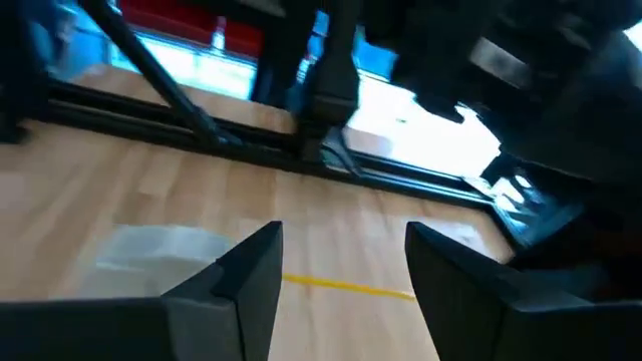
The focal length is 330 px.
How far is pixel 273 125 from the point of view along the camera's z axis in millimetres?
583

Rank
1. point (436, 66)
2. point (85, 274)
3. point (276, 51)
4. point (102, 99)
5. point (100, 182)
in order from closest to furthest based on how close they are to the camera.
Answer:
1. point (436, 66)
2. point (85, 274)
3. point (100, 182)
4. point (102, 99)
5. point (276, 51)

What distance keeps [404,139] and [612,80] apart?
57.8 cm

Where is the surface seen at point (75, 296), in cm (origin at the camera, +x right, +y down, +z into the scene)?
(-21.1, 9.8, 27.4)

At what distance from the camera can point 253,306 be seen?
70 mm

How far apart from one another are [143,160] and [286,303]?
26.3cm

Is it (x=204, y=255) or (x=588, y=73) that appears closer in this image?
(x=588, y=73)

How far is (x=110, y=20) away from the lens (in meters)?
0.36

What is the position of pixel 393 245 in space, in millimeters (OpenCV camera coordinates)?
(101, 89, 451)

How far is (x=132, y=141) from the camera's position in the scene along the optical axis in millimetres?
441

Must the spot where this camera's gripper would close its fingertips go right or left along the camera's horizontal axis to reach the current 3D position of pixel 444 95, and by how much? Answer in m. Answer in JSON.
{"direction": "right", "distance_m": 0.035}

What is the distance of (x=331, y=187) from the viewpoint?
504mm

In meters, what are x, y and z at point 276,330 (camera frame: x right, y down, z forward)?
(-0.043, 0.143, 0.309)

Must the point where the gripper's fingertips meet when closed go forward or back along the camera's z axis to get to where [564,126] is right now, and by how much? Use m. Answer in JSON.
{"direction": "forward", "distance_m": 0.023}

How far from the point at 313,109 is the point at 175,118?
0.22m

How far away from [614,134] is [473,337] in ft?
0.40

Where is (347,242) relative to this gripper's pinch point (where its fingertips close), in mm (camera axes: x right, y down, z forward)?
(24, 61, 318)

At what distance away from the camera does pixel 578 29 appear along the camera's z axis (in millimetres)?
125

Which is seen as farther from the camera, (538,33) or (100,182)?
(100,182)

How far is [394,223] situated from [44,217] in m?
0.42

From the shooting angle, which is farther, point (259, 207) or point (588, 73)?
point (259, 207)

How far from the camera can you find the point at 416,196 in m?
0.56

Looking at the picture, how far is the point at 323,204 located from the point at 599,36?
0.37 m

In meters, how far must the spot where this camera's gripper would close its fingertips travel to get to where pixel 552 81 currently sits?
0.10

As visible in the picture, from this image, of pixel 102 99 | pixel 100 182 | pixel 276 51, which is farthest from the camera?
pixel 276 51

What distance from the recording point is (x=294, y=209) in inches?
17.42

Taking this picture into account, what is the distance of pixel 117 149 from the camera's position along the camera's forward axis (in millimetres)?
421
